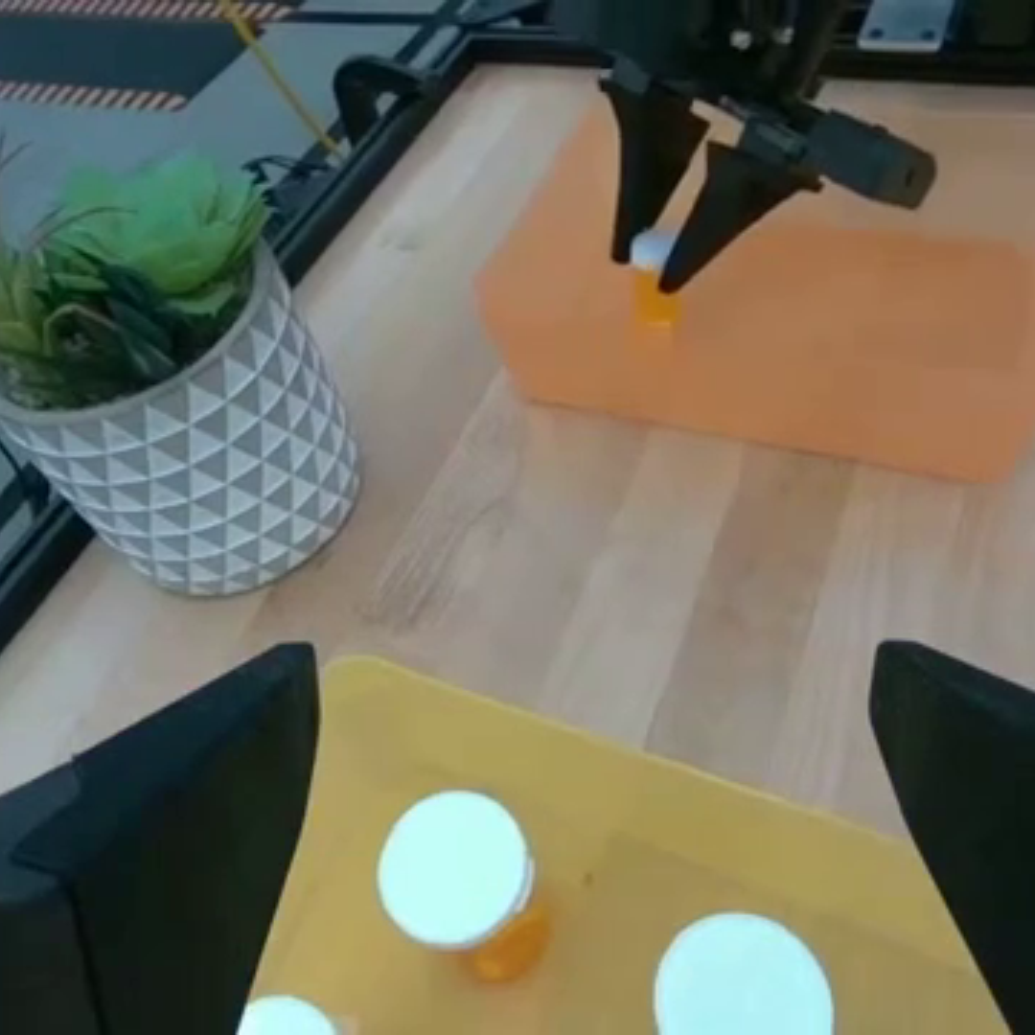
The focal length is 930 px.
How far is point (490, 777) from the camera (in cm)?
35.6
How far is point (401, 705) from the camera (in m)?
0.341
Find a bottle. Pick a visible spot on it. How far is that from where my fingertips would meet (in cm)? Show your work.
Where the fingertips would meet: pixel (602, 688), depth: about 11.0 cm
Bottle: pixel (455, 875), depth: about 26.9 cm
Ahead = object depth - fingertip depth = 26.9 - 11.0 = 15.9 cm
Right of the fingertips: about -2.8 cm
Down from the fingertips: about 8.2 cm
Distance = sqrt(ahead^2 + right^2 + down^2) = sqrt(15.9^2 + (-2.8)^2 + 8.2^2) = 18.1 cm
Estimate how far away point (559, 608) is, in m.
0.401
